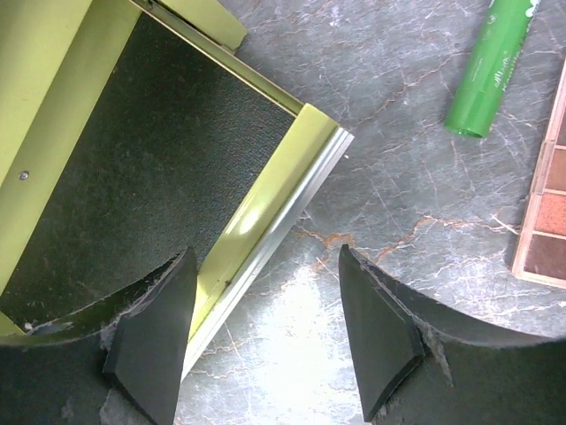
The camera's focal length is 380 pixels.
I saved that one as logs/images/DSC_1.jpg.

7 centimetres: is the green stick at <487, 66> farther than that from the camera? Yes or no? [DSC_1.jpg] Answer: yes
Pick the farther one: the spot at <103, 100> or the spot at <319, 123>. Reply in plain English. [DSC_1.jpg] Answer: Depth comparison of the spot at <103, 100> and the spot at <319, 123>: the farther is the spot at <103, 100>.
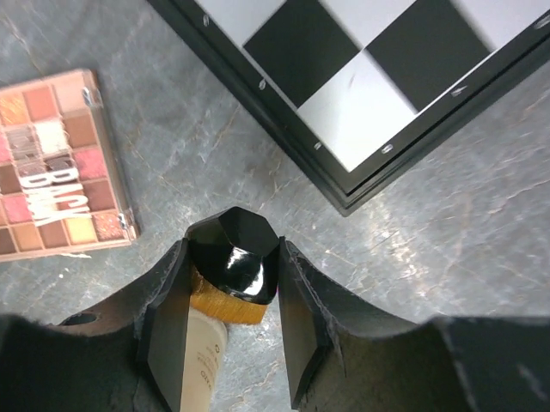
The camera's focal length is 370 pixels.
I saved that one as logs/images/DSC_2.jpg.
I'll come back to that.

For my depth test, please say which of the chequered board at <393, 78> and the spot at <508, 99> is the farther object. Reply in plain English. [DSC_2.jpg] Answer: In terms of distance to the camera, between the chequered board at <393, 78> and the spot at <508, 99> the larger belongs to the spot at <508, 99>.
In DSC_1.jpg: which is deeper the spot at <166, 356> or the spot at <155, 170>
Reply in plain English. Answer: Of the spot at <166, 356> and the spot at <155, 170>, the one sitting further away is the spot at <155, 170>.
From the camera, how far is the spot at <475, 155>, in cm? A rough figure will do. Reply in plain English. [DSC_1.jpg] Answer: From where the picture was taken, the spot at <475, 155> is about 19 centimetres away.
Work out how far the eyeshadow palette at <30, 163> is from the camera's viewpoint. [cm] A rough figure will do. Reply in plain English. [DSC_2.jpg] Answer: By my estimate, the eyeshadow palette at <30, 163> is 21 centimetres from the camera.
